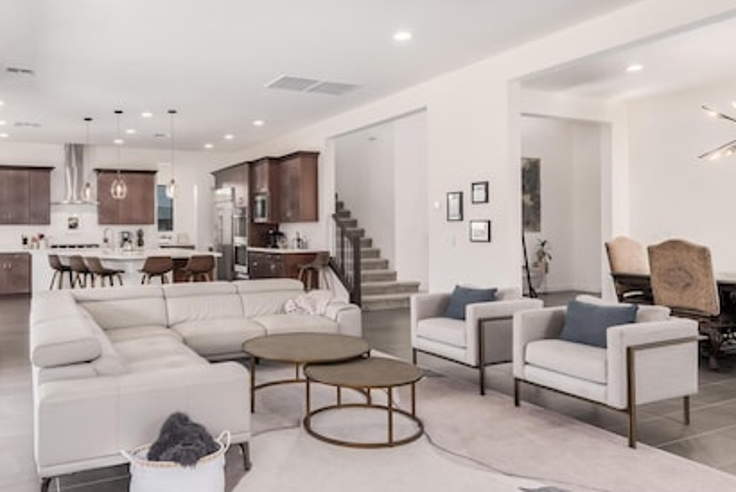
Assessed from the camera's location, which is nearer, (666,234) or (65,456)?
(65,456)

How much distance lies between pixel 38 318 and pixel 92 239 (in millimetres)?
8293

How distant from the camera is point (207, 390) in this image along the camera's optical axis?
2.80m

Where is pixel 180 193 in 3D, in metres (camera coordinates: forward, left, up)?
(12.14, 4.21, 1.19)

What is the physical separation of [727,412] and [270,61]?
194 inches

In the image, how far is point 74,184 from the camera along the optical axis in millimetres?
10641

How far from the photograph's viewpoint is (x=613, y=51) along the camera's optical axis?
17.1 feet

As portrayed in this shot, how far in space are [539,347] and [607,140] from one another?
566 centimetres

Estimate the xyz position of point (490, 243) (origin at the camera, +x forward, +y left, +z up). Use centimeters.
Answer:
(628, -127, 4)

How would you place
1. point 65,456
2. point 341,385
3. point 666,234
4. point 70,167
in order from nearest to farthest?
point 65,456, point 341,385, point 666,234, point 70,167

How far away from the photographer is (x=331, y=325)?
16.8 ft

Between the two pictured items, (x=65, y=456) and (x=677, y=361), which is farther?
(x=677, y=361)

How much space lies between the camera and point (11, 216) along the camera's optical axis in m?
9.99

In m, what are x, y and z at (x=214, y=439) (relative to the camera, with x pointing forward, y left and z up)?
(2.77, 0.77, -0.96)

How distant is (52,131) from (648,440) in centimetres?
976

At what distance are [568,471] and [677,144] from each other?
6.51m

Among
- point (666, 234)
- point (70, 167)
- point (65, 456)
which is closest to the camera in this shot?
point (65, 456)

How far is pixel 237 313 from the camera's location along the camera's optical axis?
530 cm

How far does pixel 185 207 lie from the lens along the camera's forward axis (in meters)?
12.2

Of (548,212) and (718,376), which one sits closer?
(718,376)

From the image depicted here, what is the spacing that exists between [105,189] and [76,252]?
2.71 meters

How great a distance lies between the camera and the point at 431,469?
10.3 ft

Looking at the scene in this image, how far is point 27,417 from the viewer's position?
11.8 feet
